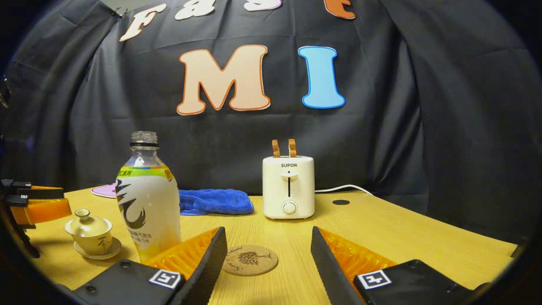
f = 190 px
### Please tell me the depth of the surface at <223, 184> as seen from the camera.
0.778 meters

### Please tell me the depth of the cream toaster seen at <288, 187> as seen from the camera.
0.465 meters

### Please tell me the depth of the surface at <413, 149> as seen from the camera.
0.740 meters

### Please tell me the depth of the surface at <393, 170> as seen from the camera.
0.772 meters

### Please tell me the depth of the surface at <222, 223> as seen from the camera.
0.432 meters

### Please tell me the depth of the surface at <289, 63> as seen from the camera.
0.737 meters

